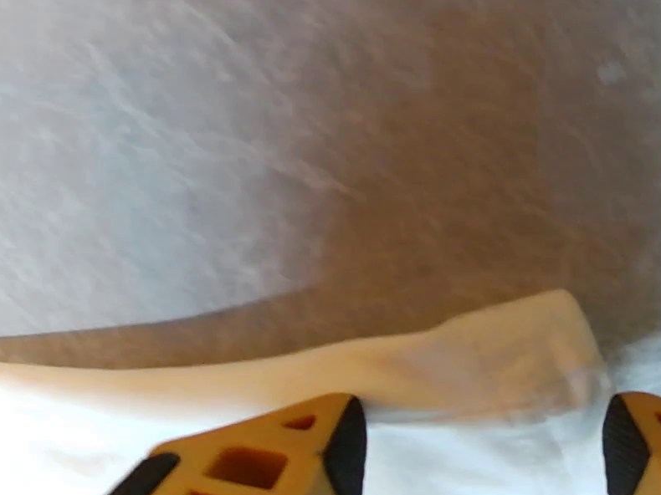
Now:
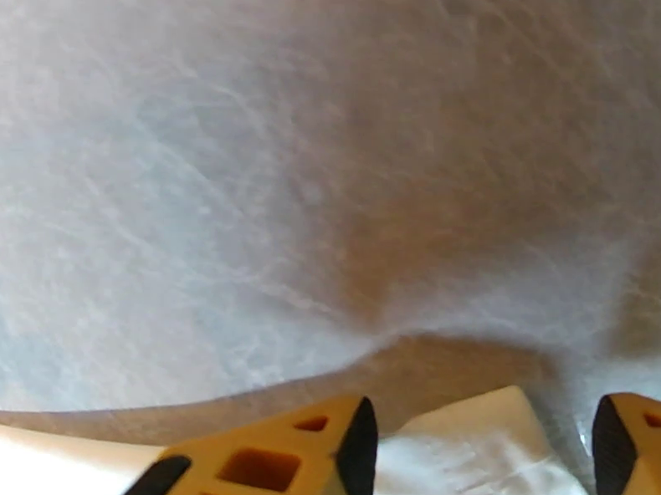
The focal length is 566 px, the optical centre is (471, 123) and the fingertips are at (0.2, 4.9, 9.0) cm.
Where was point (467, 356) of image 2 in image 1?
[493, 249]
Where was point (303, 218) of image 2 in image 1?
[338, 86]
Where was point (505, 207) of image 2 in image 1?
[551, 85]
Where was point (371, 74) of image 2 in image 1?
out of view
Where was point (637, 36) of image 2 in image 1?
out of view
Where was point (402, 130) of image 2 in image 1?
out of view
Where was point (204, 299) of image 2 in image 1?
[204, 181]
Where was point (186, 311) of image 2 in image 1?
[179, 196]
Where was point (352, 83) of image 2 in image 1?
out of view
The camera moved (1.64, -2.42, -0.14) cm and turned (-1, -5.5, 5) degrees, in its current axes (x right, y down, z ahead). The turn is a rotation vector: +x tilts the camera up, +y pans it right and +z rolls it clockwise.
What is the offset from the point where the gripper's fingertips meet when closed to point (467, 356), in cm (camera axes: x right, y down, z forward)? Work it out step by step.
Same point in image 1: (493, 249)
Lens distortion: too large to triangulate
Depth by eye ≈ 10.1 cm
Right of the camera ≈ -0.1 cm
Down from the camera ≈ 4.4 cm
From the fingertips = (right, down, depth) - fingertips = (-0.1, 4.4, 10.1) - (0.2, 4.9, 9.0) = (-0.3, -0.5, 1.1) cm
Between the fingers? maybe
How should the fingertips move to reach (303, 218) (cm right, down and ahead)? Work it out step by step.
Same point in image 1: (338, 86)
Lens distortion: small
Corrected for the turn = (338, 86) rotated by (1, 5.5, -5) degrees = (391, 86)
Parallax in y = 86 - 218 = -132 px
Pixels from centre = 86 - 123 = -37 px
Depth = (focal length × move down - pixels from centre × move ahead) / parallax = (566 × (-2.42) - (-37) × (-0.14)) / (-132) = (-1369.72 - 5.18) / (-132) = -1374.9 / (-132) = 10.4 cm
Right of the camera ≈ -3.3 cm
Down from the camera ≈ 1.8 cm
From the fingertips = (right, down, depth) - fingertips = (-3.3, 1.8, 10.4) - (0.2, 4.9, 9.0) = (-3.5, -3.1, 1.4) cm
Between the fingers? no
